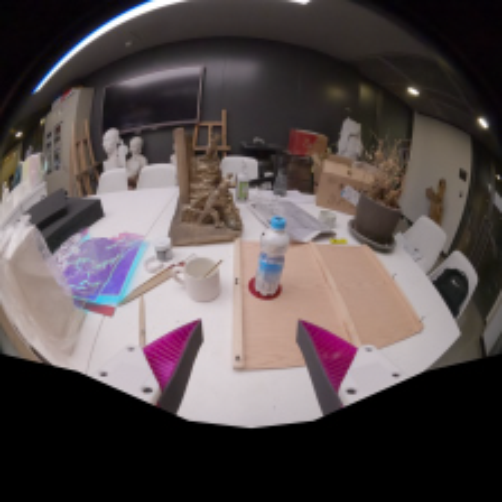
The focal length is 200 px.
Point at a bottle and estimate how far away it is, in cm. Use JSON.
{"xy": [274, 243], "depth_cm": 40.4}
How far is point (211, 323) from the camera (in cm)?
41.8
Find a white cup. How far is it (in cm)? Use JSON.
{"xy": [200, 287], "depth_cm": 43.8}
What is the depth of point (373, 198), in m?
0.724
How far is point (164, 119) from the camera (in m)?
1.885
